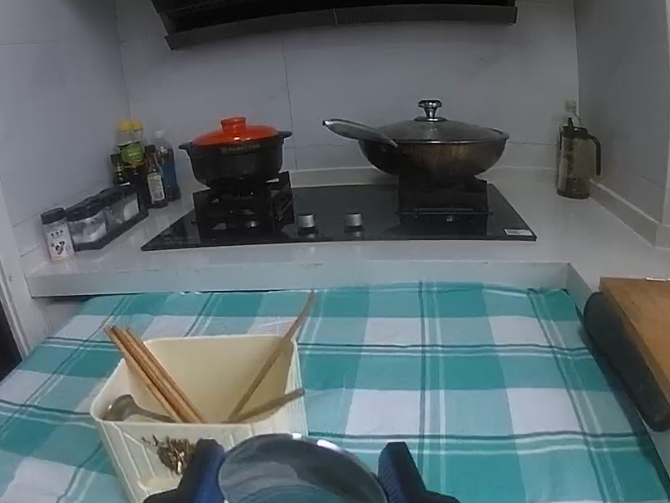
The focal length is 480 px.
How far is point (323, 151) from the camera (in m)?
1.220
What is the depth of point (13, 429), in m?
0.526
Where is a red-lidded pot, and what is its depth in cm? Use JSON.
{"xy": [231, 156], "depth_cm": 92.8}
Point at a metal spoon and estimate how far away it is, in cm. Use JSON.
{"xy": [345, 494], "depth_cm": 10.5}
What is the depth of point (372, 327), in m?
0.660
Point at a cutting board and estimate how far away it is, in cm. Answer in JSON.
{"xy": [666, 321], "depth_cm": 43.8}
